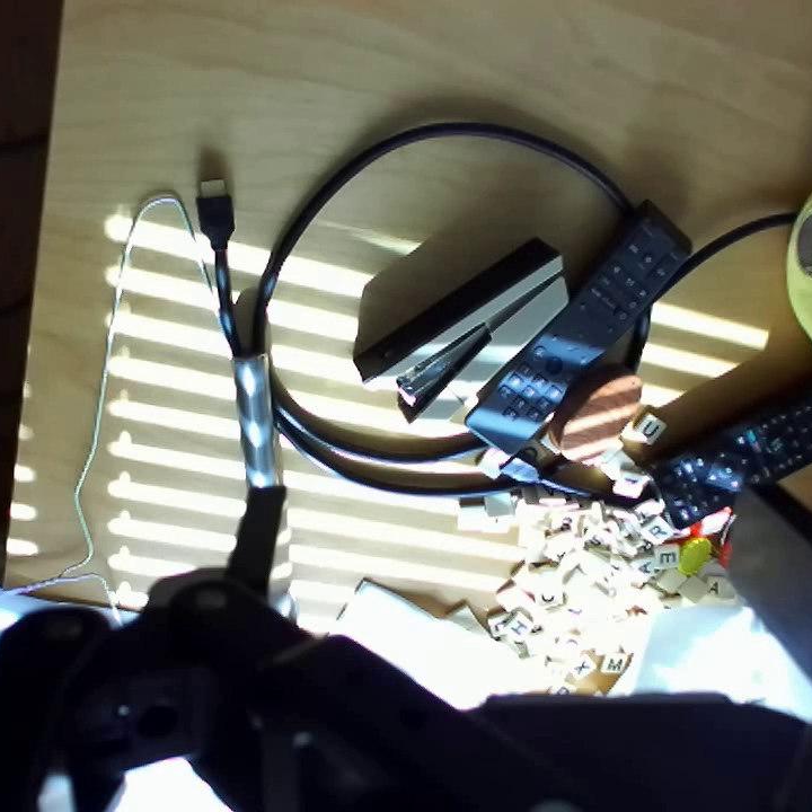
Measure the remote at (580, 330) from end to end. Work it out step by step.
True size ≈ 17.6 cm
Edge pixels: (485, 441), (671, 225)
Size in the image = √((671 − 485)² + (441 − 225)²) = 285 px
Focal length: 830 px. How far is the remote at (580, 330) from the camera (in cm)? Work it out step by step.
Distance from the camera = focal length × true size / size in the image = 830 × 17.6 / 285 = 51.3 cm
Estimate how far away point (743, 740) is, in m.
0.089
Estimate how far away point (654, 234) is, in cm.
50.7
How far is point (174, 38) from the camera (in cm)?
45.1
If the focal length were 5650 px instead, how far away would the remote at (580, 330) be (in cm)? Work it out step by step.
Distance from the camera = focal length × true size / size in the image = 5650 × 17.6 / 285 = 348.9 cm
